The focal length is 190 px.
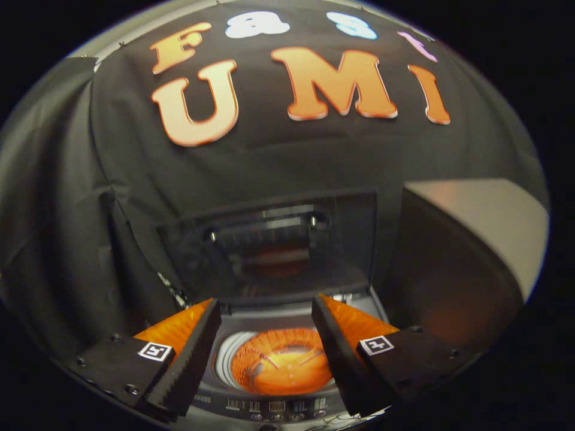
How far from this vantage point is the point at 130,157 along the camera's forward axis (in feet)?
1.62

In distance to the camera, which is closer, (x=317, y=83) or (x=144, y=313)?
(x=317, y=83)

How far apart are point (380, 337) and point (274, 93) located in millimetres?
591

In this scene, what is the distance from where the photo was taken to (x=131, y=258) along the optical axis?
53.0 centimetres

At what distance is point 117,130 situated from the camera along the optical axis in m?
0.43

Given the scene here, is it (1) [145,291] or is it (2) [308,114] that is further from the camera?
(1) [145,291]

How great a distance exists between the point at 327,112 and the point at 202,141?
14.98 inches

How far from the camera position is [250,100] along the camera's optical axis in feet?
1.45

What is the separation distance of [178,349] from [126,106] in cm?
85.0

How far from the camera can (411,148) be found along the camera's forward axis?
51.0 centimetres

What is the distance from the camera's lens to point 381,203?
23.75 inches

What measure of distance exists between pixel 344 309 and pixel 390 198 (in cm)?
58.9

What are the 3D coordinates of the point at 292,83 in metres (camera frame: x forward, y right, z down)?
(0.413, 0.030, -0.421)

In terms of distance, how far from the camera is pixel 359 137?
0.50 m

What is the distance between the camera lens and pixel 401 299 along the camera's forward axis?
0.870 ft

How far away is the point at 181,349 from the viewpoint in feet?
0.20

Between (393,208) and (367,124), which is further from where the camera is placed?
(393,208)

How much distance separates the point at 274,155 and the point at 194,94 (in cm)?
34.5

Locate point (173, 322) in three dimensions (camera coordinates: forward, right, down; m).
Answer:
(0.086, -0.069, 0.078)

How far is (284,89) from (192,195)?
19.27 inches

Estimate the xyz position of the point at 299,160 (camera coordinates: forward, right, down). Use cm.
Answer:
(53.4, 3.8, -18.0)
